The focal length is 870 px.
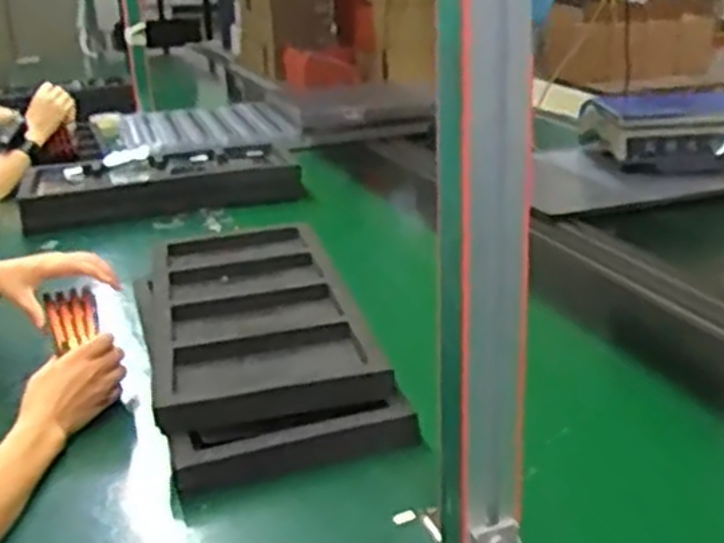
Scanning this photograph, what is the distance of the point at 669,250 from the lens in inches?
61.74

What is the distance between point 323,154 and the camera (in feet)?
6.501

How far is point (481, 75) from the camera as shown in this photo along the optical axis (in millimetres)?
497

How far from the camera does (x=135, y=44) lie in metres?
2.187

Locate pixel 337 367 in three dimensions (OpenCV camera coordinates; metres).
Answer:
(-0.023, 0.093, 0.846)

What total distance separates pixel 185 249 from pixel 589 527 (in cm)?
69.2

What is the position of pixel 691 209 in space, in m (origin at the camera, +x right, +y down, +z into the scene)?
(0.584, -0.110, 1.542)

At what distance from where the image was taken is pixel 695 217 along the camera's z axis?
5.083 ft

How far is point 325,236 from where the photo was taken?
7.151 ft

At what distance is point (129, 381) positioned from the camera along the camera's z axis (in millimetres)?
1018

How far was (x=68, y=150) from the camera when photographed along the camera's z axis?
178.8 cm

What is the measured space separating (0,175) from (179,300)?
0.839 metres

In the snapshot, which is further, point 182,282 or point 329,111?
point 329,111

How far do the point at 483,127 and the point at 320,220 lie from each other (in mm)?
1594

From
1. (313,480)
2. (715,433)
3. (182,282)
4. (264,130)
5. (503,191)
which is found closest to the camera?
(503,191)

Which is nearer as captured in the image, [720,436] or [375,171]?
[720,436]

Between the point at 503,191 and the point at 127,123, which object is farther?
the point at 127,123

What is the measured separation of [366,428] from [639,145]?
0.959m

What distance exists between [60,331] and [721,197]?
1.144 metres

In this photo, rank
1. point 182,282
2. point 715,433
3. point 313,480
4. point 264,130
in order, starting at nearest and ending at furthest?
1. point 313,480
2. point 182,282
3. point 715,433
4. point 264,130

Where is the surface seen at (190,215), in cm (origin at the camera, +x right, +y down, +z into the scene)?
(-28.5, -9.2, 144.8)

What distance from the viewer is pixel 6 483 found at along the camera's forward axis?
70.9cm

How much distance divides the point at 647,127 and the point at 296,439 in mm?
999
